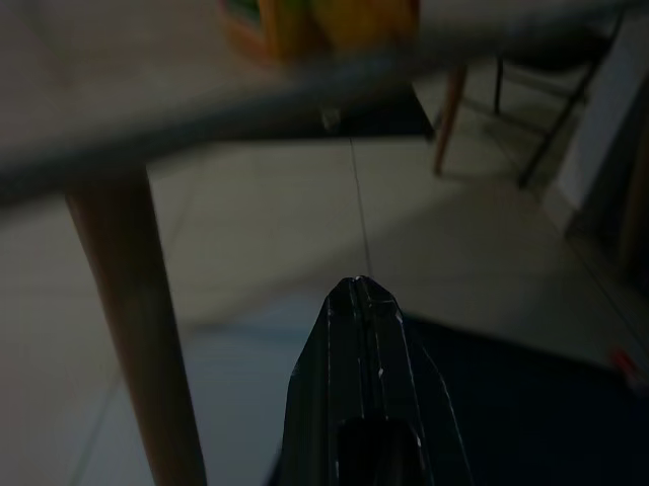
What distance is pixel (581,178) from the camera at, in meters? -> 1.085
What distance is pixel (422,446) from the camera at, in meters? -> 0.062
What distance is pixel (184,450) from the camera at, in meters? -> 0.339
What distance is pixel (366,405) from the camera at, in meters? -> 0.069
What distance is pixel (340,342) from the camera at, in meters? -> 0.078
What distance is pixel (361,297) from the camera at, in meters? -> 0.088
